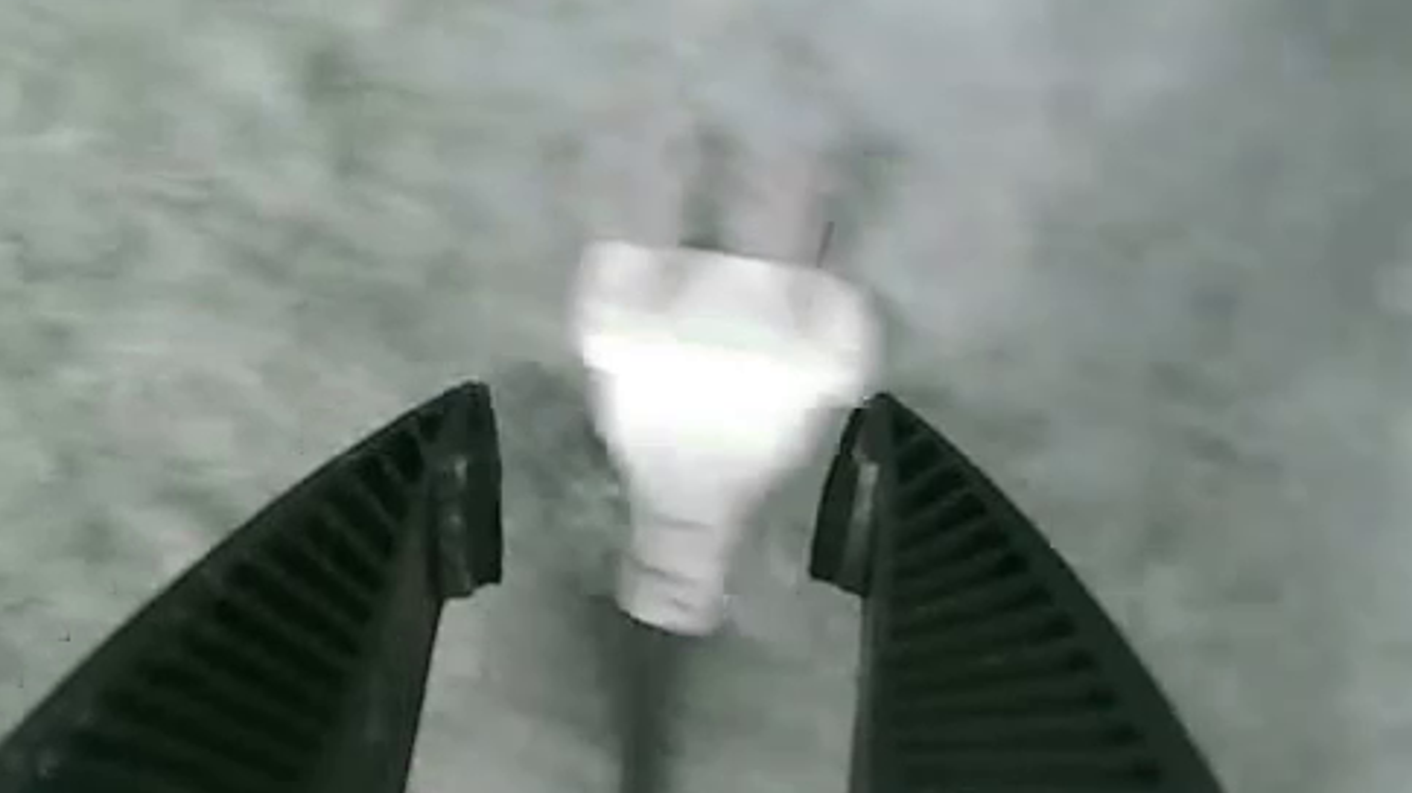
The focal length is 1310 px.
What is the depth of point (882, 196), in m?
0.116
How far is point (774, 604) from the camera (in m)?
0.137
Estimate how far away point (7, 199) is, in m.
0.118
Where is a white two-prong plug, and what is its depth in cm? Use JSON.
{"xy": [716, 380], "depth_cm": 11.0}
